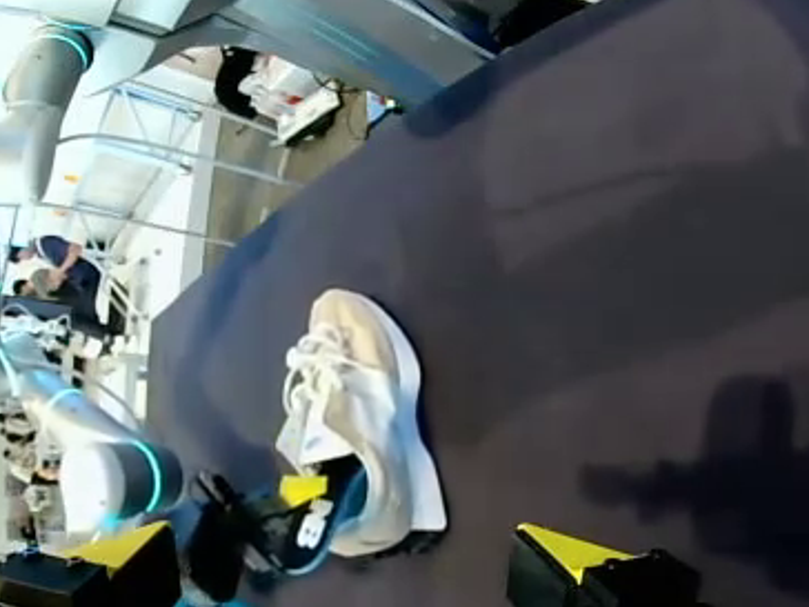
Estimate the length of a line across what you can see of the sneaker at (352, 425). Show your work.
Physical size ≈ 26.6 cm
Edge pixels: (328, 292), (376, 552)
Apparent size = √((376 - 328)² + (552 - 292)²) = 264 px
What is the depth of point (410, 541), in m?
0.433
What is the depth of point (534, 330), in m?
0.376
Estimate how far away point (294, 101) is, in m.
2.283
